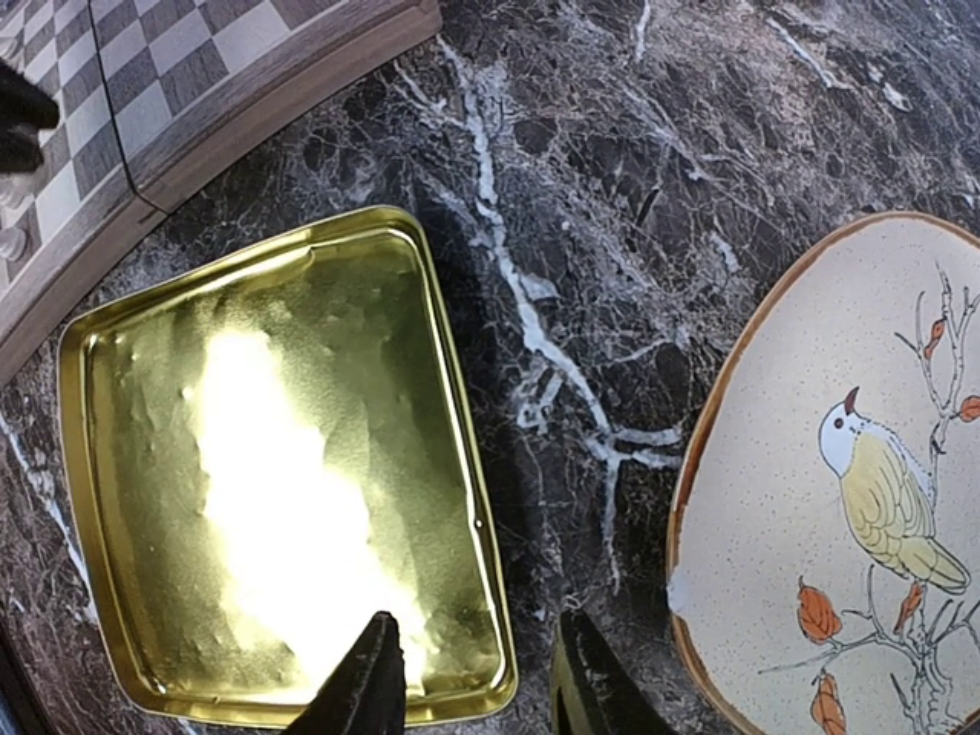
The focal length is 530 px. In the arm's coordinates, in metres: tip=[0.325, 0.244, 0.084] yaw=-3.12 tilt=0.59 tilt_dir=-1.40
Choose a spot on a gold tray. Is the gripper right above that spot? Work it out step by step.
Gold tray: pixel (273, 463)
Where the gripper would land: (500, 558)
Error right in the image ≈ -0.080 m
Error up in the image ≈ 0.030 m
Image right, in the arm's axes = (cos(yaw), sin(yaw)) = (cos(-3.12), sin(-3.12)) = (-1.000, -0.022)
Image up, in the arm's axes = (-sin(yaw), cos(yaw)) = (0.022, -1.000)
Move = error right · image right + error up · image up = -0.080 · (-1.000, -0.022) + 0.030 · (0.022, -1.000) = (0.081, -0.028) m
Goal = tip + move = (0.325, 0.244) + (0.081, -0.028) = (0.406, 0.216) m
Distance to move = √(0.081² + (-0.028)²) = 0.086 m
Lined up (within 0.02 m)? 0.086 ≥ 0.02, so no
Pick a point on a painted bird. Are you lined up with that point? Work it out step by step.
Painted bird: pixel (885, 489)
Where the gripper would land: (500, 558)
Error right in the image ≈ 0.135 m
Error up in the image ≈ 0.015 m
Image right, in the arm's axes = (cos(yaw), sin(yaw)) = (cos(-3.12), sin(-3.12)) = (-1.000, -0.022)
Image up, in the arm's axes = (-sin(yaw), cos(yaw)) = (0.022, -1.000)
Move = error right · image right + error up · image up = 0.135 · (-1.000, -0.022) + 0.015 · (0.022, -1.000) = (-0.135, -0.018) m
Goal = tip + move = (0.325, 0.244) + (-0.135, -0.018) = (0.190, 0.226) m
Distance to move = √((-0.135)² + (-0.018)²) = 0.136 m
Lined up (within 0.02 m)? 0.136 ≥ 0.02, so no
